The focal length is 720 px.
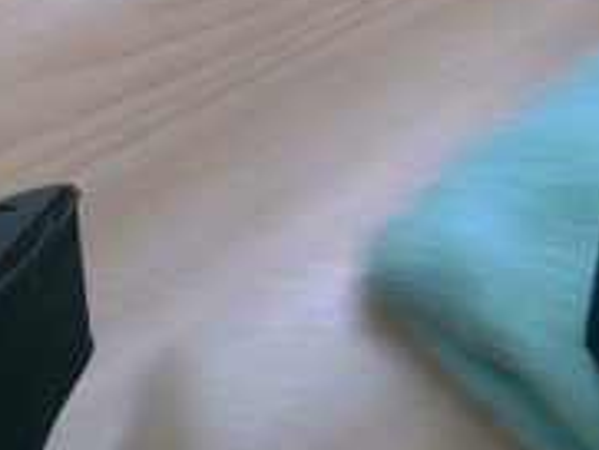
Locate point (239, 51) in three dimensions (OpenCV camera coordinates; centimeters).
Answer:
(-1.3, -3.8, 16.0)

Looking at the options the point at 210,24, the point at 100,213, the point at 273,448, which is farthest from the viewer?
the point at 210,24

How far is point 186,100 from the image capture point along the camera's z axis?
15.4cm

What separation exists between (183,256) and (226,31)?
5.5 cm

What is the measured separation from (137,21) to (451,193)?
0.081 m

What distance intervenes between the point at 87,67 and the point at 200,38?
0.026 m

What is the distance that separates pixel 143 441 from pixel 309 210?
5.3cm

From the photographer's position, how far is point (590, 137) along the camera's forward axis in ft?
0.483

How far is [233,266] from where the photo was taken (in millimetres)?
137

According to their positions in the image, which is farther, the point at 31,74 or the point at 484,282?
the point at 31,74

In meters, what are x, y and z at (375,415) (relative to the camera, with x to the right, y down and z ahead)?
(0.013, 0.033, 0.124)

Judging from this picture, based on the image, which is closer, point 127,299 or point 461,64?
point 127,299

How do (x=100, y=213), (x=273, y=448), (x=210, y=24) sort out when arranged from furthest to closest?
(x=210, y=24)
(x=100, y=213)
(x=273, y=448)

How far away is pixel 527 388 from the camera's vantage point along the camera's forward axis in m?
0.125

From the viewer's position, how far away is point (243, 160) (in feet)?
0.483

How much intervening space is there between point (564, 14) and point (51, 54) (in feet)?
0.378

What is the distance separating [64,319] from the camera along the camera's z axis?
9.6cm

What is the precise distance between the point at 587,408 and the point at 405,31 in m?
0.089

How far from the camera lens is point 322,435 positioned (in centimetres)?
12.3

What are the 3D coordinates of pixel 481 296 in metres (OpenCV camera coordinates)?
(0.033, 0.013, 0.130)

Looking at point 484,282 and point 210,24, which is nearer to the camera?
point 484,282

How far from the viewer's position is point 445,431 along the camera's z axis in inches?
4.82

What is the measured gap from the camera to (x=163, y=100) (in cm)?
15.4
